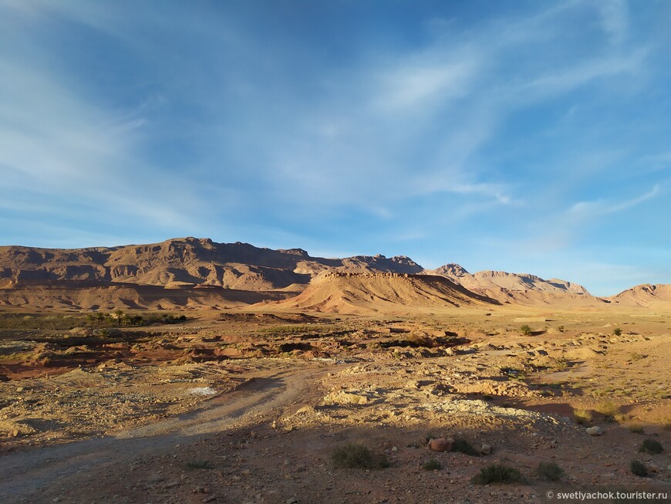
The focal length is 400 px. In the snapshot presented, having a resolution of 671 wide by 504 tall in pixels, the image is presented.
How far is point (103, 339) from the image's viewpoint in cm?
4300

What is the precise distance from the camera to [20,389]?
17.9 meters

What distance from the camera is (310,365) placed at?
1090 inches

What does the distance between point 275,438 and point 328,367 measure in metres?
15.5

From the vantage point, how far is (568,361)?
28.7m

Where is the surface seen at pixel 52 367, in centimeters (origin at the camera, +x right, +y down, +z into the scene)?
(-1801, 737, 2559)

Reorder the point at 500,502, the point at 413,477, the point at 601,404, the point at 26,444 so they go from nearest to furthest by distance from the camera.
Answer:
the point at 500,502, the point at 413,477, the point at 26,444, the point at 601,404

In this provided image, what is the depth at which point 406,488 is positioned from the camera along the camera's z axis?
780cm

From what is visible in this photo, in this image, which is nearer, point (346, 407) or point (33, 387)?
point (346, 407)

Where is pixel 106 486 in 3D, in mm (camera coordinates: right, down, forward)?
(-4486, 4584, 7852)

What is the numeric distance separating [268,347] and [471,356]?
58.4 feet

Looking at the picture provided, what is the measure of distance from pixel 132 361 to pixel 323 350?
50.7 feet

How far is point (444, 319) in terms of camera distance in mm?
75000

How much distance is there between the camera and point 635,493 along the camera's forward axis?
6.57m

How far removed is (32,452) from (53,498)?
377cm

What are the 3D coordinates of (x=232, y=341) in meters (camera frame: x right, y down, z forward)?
(-11.09, 9.63, 43.25)

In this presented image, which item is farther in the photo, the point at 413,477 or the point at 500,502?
the point at 413,477

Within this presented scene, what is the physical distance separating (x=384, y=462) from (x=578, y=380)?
17051 millimetres

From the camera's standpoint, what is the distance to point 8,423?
40.9 ft

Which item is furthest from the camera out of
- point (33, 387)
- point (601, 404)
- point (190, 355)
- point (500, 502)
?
point (190, 355)

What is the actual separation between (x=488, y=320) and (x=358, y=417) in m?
66.2

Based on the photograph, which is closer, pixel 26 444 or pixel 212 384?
pixel 26 444

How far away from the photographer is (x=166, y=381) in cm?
2052
